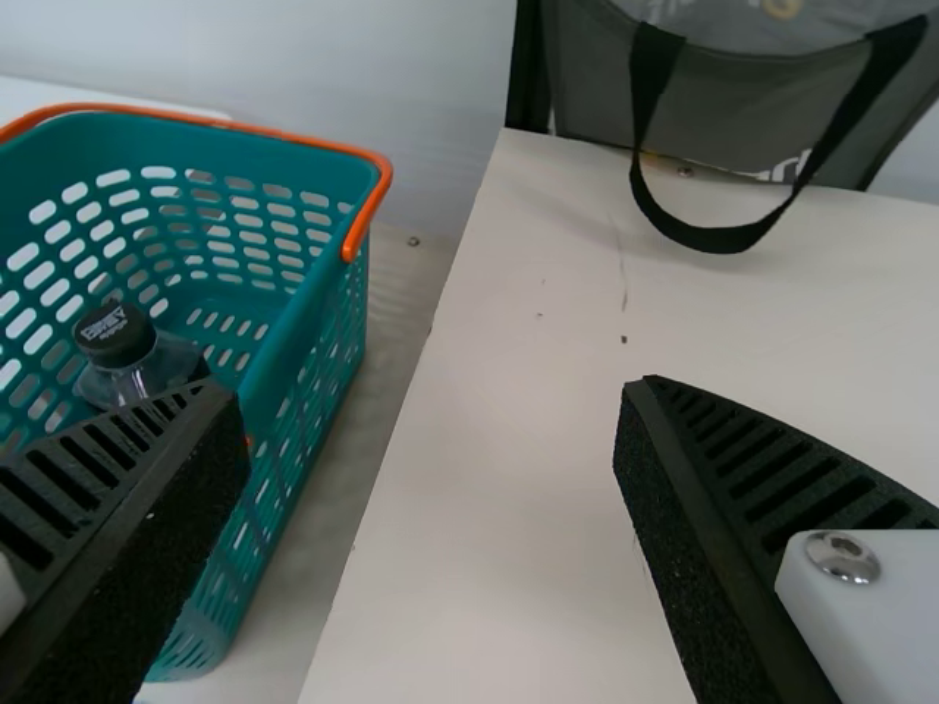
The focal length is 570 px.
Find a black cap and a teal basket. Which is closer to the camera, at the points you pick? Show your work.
Black cap: at (115, 333), depth: about 33.5 cm
Teal basket: at (226, 228), depth: about 50.8 cm
Depths: 33.5 < 50.8
Closer to the camera: black cap
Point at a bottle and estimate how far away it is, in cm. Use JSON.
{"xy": [138, 360], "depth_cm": 34.5}
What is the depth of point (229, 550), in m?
0.329
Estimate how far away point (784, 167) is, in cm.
46.1
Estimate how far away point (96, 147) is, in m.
0.438
